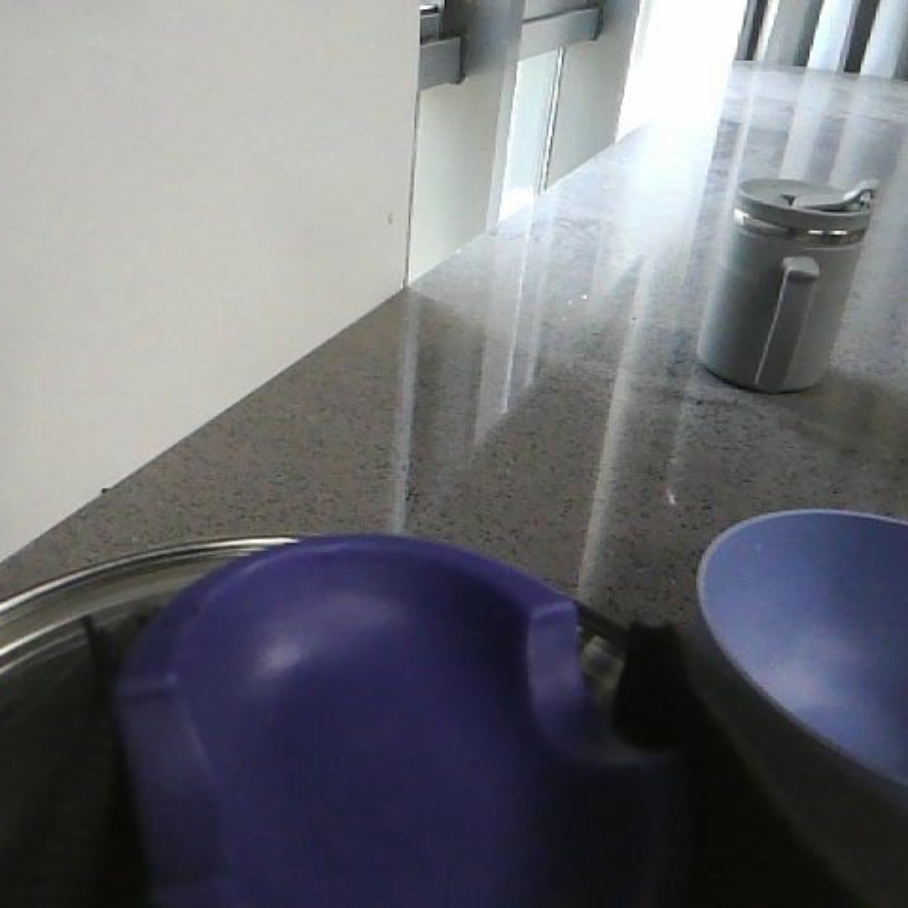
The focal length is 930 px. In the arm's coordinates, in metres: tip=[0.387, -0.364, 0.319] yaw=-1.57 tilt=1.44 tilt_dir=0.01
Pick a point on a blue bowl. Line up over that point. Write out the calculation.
Blue bowl: at (852, 647)
Where the gripper would land: (402, 681)
Offset right in the image ≈ 0.190 m
Offset up in the image ≈ 0.208 m
Image right, in the arm's axes = (cos(yaw), sin(yaw)) = (cos(-1.57), sin(-1.57)) = (0.001, -1.000)
Image up, in the arm's axes = (-sin(yaw), cos(yaw)) = (1.000, 0.001)
Move = offset right × image right + offset up × image up = 0.190 × (0.001, -1.000) + 0.208 × (1.000, 0.001) = (0.208, -0.190) m
Goal = tip + move = (0.387, -0.364) + (0.208, -0.190) = (0.595, -0.554) m
Distance to move = √(0.208² + (-0.190)²) = 0.282 m
Lined up to begin with (within 0.02 m)? 0.282 ≥ 0.02, so no
